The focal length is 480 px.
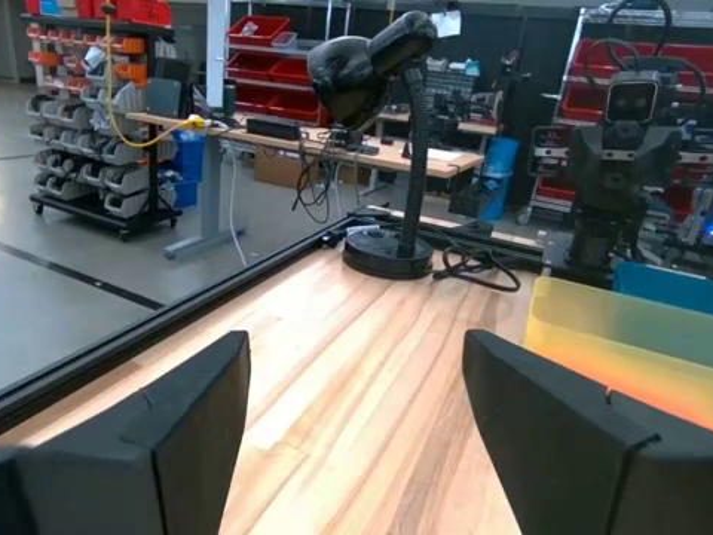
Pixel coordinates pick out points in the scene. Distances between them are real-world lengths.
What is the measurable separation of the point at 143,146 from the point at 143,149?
0.774 feet

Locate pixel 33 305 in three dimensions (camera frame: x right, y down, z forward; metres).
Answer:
(-1.482, 0.173, 2.077)

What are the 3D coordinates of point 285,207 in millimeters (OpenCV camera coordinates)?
(-602, -507, 4037)

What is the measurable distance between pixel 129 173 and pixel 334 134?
149.2cm

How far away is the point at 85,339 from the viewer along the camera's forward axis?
1889 millimetres

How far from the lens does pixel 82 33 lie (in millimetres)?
2712

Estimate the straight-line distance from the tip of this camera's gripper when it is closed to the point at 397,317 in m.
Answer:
0.430

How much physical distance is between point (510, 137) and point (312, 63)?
4.493m

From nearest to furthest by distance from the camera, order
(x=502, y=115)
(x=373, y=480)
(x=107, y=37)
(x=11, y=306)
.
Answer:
(x=373, y=480) → (x=11, y=306) → (x=107, y=37) → (x=502, y=115)

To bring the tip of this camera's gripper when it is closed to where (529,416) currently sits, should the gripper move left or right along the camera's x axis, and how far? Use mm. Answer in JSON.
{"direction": "right", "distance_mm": 28}

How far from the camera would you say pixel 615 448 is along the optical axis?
0.063 m

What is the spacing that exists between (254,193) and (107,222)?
5.167 feet

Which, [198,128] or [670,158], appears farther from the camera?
[198,128]

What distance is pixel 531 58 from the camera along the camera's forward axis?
4534mm

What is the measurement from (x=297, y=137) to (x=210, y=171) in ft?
3.117

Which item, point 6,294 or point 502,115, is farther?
point 502,115

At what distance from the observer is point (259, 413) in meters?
0.356

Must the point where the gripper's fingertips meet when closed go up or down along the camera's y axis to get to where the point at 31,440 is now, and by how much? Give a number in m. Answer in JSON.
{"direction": "down", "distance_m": 0.094}

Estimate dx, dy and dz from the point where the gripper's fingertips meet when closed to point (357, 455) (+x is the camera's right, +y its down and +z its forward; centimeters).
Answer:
(-0.1, 11.0, 22.2)

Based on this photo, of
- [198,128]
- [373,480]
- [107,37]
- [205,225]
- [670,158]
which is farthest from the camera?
[205,225]

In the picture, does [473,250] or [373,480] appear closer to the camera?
[373,480]

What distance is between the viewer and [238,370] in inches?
3.58

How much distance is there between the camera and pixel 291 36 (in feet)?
17.200

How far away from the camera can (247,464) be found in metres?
0.309

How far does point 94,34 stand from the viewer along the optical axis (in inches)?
105.65

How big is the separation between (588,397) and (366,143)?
2314mm

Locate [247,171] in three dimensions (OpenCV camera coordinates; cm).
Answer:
(-115.9, -101.1, 501.2)
